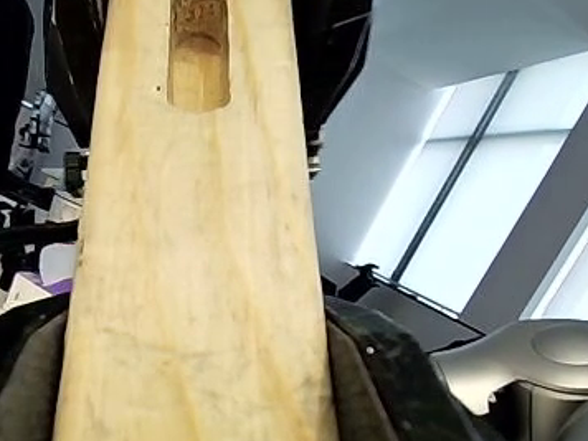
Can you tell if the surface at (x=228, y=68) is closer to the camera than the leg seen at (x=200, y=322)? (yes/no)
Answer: no
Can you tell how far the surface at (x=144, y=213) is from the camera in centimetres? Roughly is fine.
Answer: roughly 8 cm
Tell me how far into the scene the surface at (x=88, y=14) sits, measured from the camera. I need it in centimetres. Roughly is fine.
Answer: roughly 11 cm
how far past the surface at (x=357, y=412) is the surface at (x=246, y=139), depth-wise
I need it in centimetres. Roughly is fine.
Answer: roughly 3 cm
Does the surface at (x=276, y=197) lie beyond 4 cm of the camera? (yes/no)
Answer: yes
